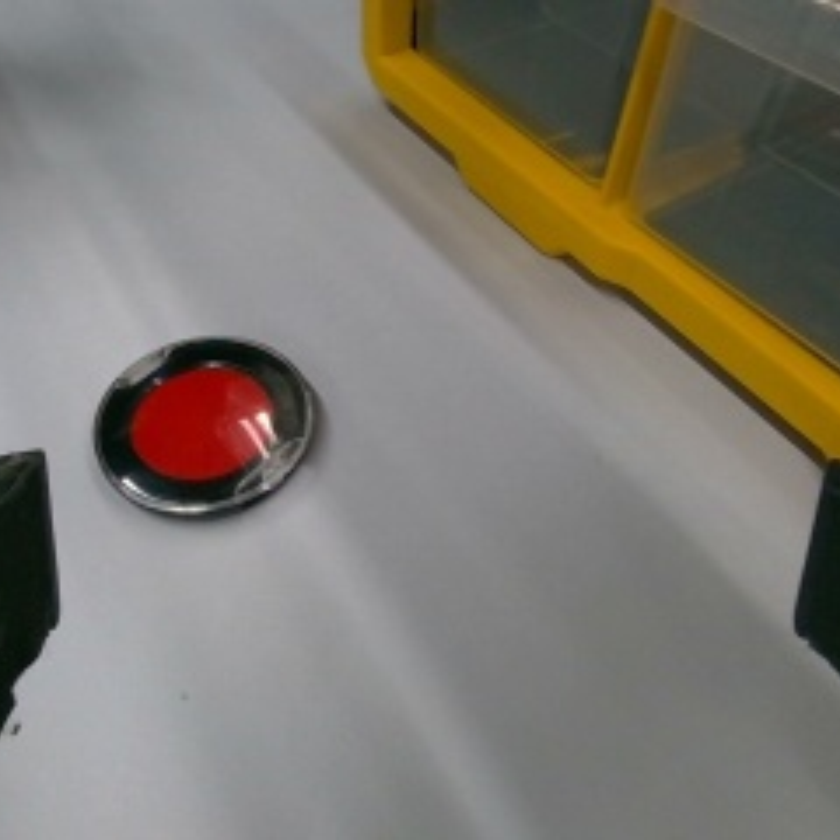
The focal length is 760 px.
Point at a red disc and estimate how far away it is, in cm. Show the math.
Location: (204, 418)
Edges: (131, 436), (272, 413)
Size in pixels = √((272 - 131)² + (436 - 413)²) = 143 px
True size ≈ 4.0 cm
Depth = focal length × true size / size in pixels = 760 × 4.0 / 143 = 21.3 cm
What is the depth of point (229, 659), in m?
0.181
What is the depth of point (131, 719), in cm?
17.3
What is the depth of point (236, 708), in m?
0.174
